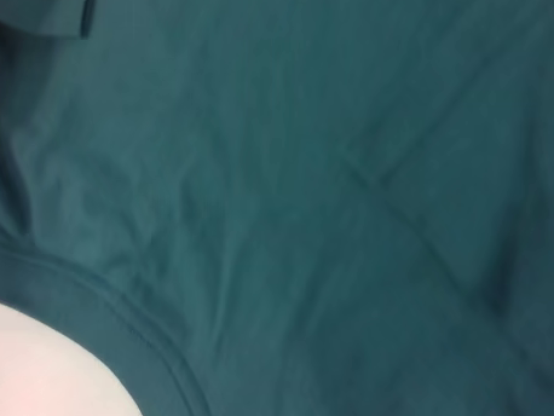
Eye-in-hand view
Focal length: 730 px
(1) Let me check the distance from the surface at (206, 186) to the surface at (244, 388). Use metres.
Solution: 0.081
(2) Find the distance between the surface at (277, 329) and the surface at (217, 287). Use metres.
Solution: 0.034
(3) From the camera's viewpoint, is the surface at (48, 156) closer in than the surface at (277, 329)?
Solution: No.
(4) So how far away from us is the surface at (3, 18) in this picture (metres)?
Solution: 0.390
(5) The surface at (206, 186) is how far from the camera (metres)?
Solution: 0.296
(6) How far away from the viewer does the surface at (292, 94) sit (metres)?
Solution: 0.279
